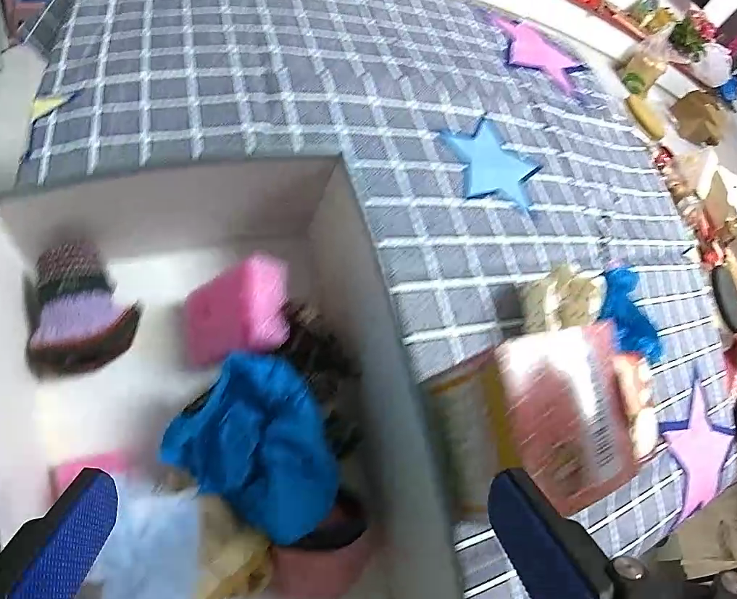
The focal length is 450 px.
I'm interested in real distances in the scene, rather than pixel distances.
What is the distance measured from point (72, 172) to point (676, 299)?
68.3cm

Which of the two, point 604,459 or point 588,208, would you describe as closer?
point 604,459

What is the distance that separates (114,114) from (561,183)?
18.27 inches

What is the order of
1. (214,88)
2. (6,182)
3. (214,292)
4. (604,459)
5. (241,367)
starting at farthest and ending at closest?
(6,182) → (214,88) → (214,292) → (241,367) → (604,459)

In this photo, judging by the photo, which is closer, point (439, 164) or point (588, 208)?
point (439, 164)

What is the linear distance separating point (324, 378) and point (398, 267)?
134 millimetres

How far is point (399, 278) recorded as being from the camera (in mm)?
344

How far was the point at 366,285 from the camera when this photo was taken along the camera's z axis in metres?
0.243

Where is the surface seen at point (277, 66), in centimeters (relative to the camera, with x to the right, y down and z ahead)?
(-8.1, -23.2, 39.0)

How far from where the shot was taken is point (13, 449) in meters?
0.153

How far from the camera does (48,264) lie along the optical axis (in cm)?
20.8

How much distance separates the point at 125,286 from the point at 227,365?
0.121 m

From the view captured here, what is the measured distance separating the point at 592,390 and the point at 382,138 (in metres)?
0.300

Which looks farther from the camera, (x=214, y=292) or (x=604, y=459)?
(x=214, y=292)

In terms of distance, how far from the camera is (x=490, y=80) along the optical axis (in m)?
0.504

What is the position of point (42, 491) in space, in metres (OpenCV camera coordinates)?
(-0.173, 0.101, 0.175)

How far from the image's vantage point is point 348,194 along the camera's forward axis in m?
0.247

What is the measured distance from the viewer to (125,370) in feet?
0.807

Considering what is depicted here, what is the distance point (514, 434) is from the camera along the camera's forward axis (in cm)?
16.2

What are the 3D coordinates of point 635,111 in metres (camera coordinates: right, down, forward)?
(0.539, -0.379, 0.711)

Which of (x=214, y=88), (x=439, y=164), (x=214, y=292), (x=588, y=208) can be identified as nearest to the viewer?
(x=214, y=292)

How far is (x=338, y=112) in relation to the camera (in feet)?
1.281

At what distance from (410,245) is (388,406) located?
0.163 metres
